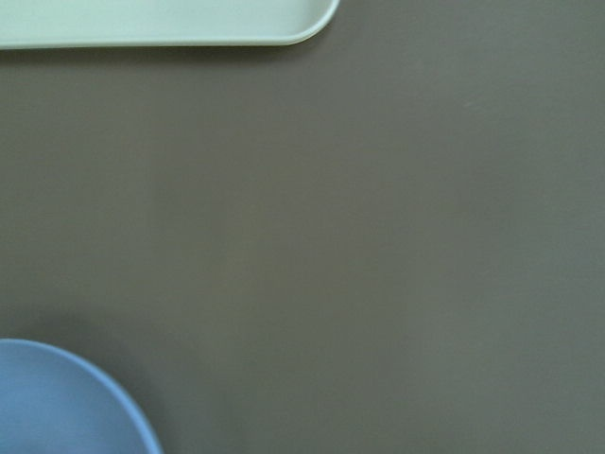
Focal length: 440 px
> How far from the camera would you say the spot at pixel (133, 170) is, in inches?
10.8 inches
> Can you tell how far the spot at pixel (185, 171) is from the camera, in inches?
10.6 inches
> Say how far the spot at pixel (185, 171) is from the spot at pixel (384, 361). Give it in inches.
6.4 inches
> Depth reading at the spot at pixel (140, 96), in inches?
10.9 inches
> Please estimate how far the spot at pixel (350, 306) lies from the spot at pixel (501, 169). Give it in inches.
4.4 inches
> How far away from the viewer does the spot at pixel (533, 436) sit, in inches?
9.0 inches
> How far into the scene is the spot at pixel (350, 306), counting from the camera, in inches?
9.8 inches
